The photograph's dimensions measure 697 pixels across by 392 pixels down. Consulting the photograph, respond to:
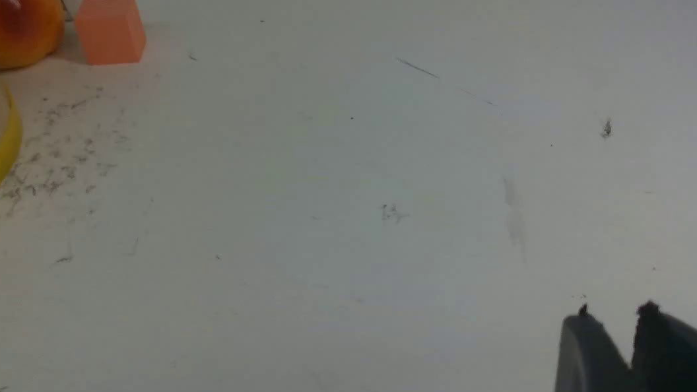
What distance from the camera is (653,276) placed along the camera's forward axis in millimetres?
276

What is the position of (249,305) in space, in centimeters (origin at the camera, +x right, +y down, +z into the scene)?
(-4.5, 5.0, 27.6)

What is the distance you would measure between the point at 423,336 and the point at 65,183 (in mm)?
221

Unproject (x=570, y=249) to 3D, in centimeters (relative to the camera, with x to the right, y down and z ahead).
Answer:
(10.9, 2.6, 29.0)

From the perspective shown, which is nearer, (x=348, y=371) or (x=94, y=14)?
(x=348, y=371)

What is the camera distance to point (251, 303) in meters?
0.28

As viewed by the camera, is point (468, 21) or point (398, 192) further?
point (468, 21)

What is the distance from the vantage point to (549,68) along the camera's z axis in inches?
16.20

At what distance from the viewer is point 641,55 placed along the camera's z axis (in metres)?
0.42

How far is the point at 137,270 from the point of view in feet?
0.96

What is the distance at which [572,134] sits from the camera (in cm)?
35.8

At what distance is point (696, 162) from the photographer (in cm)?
33.5

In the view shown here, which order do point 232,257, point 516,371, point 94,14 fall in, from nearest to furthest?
point 516,371, point 232,257, point 94,14

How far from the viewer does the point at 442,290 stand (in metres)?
0.28

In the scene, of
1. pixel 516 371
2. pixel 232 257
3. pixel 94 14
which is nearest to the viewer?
pixel 516 371

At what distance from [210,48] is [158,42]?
4.3 centimetres

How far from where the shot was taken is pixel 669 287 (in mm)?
271

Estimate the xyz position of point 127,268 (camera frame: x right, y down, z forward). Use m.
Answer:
(-0.107, 0.036, 0.296)

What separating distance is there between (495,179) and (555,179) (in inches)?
1.30

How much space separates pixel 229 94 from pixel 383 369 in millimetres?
232

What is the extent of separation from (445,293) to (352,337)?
0.05 metres

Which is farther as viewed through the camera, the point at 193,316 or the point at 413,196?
the point at 413,196

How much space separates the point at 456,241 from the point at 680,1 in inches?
13.02
